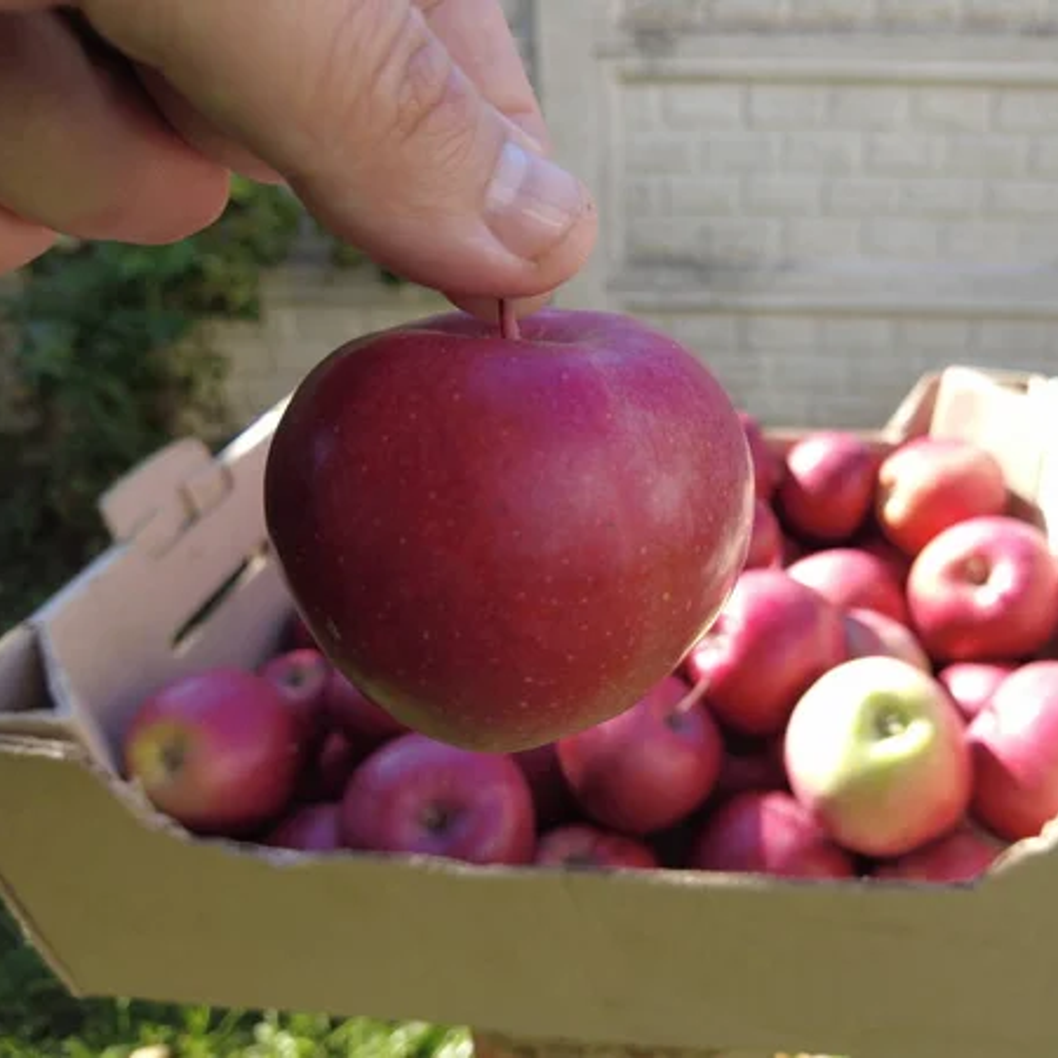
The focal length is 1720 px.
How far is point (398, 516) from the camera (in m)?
0.274
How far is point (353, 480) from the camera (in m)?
0.275
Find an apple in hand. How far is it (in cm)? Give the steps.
Position in the image: (511, 518)
Opposite edges: (276, 541), (751, 494)
Size in the image = √((751 − 276)² + (541 − 494)²) = 477 px
Real size ≈ 7.7 cm
Distance = focal length × real size / size in the image = 1720 × 7.7 / 477 = 27.8 cm
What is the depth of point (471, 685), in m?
0.283
